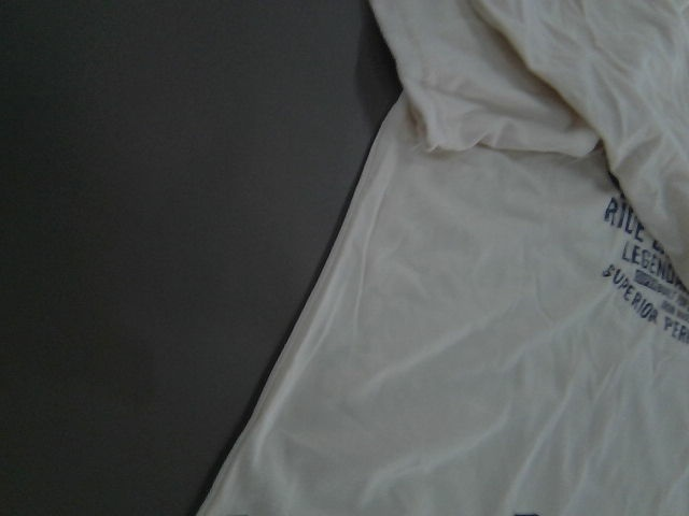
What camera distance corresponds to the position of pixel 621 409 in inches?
11.24

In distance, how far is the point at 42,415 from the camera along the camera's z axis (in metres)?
0.191

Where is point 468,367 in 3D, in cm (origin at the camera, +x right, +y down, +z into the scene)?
(6.3, 5.4, 25.3)

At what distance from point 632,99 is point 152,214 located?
256 mm

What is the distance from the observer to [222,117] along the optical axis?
0.719 ft

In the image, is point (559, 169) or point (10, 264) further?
point (559, 169)

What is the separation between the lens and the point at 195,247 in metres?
0.214

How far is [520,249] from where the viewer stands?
0.267 meters

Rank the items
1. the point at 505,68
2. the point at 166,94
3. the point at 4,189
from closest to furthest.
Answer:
the point at 4,189 → the point at 166,94 → the point at 505,68

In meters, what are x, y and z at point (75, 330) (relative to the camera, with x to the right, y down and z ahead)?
(-0.106, 0.027, 0.197)

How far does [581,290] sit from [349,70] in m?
0.174

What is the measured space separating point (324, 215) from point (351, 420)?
0.096 meters

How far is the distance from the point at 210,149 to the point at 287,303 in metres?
0.075

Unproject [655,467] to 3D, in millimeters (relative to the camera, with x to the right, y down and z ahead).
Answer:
(182, 121, 293)

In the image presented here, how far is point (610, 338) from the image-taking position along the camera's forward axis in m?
0.285

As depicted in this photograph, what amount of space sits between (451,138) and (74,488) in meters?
0.224

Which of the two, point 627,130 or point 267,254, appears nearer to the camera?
point 267,254

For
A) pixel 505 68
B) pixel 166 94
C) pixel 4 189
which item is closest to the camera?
pixel 4 189

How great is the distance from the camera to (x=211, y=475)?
21.1 centimetres

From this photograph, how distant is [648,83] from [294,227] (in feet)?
0.740

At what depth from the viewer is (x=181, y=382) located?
0.209m

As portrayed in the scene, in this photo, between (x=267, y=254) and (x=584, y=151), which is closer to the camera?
(x=267, y=254)

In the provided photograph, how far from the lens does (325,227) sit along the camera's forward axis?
234mm
